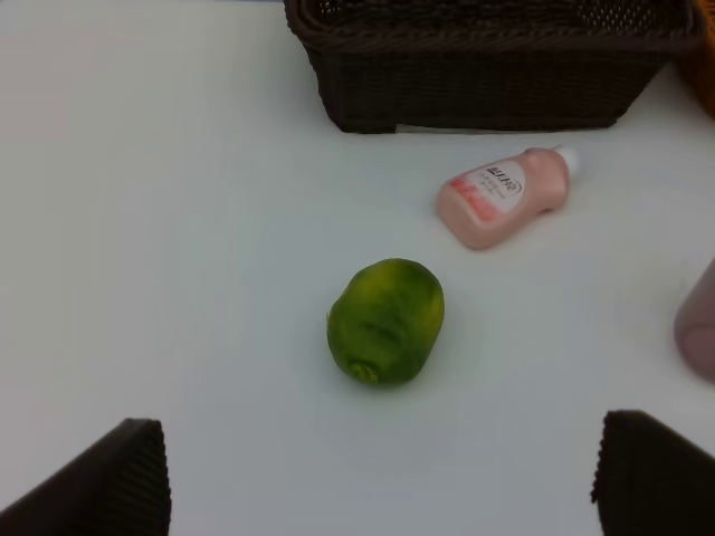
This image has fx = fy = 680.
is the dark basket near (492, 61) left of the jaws Nope.
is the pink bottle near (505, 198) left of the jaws Nope.
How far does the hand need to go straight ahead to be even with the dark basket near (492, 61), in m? 0.360 m.
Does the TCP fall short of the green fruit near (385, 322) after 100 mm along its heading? Yep.
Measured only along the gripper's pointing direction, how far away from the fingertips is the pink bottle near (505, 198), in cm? 31.6 cm.
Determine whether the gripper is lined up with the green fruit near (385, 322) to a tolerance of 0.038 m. Nope.
